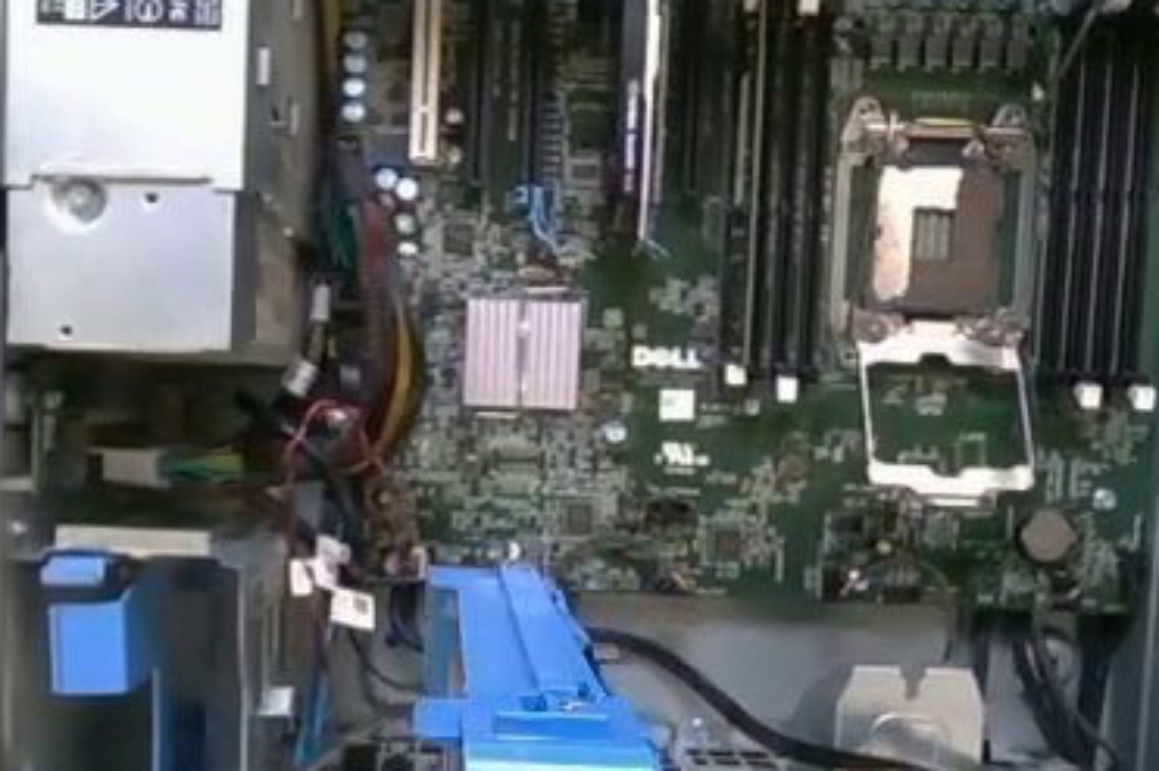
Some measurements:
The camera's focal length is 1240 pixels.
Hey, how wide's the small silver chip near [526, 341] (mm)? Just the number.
45

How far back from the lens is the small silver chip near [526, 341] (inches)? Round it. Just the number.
19

